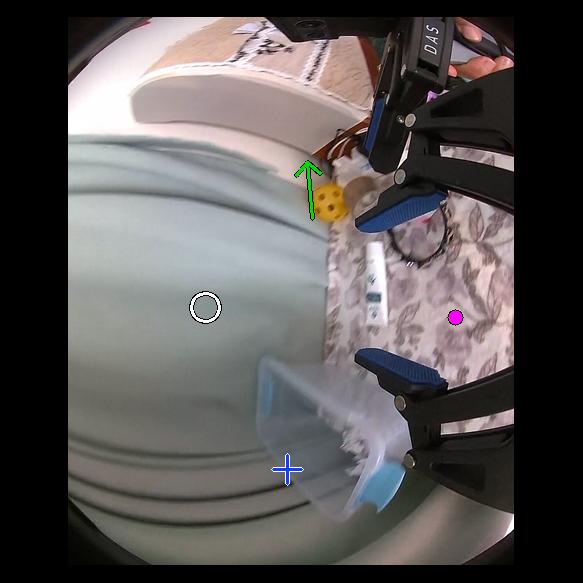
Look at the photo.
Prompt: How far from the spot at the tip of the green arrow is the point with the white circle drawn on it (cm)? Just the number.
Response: 43.5

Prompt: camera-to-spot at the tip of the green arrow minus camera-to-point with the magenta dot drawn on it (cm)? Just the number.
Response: 24.6

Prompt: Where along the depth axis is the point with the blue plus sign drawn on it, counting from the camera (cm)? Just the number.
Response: 28.3

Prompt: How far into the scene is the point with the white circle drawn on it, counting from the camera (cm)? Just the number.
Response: 32.5

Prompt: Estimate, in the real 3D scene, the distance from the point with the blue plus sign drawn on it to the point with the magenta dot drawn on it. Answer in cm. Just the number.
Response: 37.9

